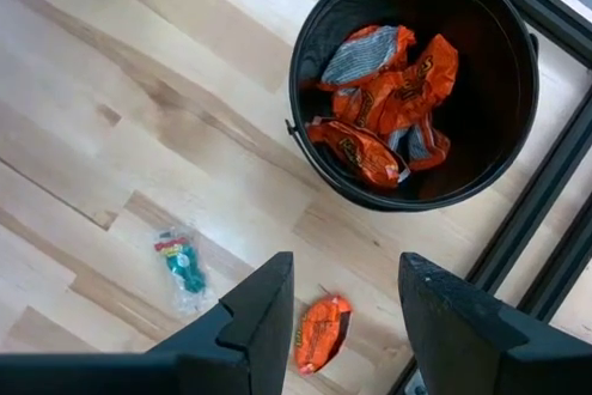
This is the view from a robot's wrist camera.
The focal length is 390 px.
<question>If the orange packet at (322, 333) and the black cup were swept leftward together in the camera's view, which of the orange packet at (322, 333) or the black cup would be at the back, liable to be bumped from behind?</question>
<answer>The black cup.</answer>
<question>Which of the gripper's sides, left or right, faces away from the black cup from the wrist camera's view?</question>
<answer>Left.</answer>
